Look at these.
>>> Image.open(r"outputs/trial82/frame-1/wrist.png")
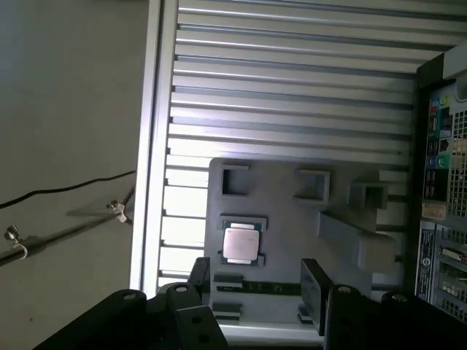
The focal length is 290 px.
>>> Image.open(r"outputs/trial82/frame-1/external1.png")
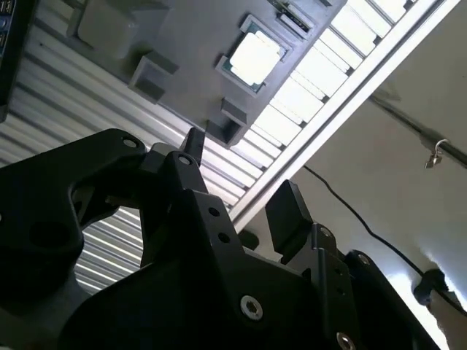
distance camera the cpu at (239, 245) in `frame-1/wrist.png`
351 mm
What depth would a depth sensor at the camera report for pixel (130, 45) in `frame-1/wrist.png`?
1196 mm
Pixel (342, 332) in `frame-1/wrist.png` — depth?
84 mm
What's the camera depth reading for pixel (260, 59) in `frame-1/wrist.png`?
368 mm
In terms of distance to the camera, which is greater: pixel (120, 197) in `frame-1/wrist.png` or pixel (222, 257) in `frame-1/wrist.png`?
Pixel (120, 197) in `frame-1/wrist.png`
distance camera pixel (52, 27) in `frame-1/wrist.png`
1189 mm
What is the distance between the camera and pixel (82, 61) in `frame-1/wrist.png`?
1194 mm
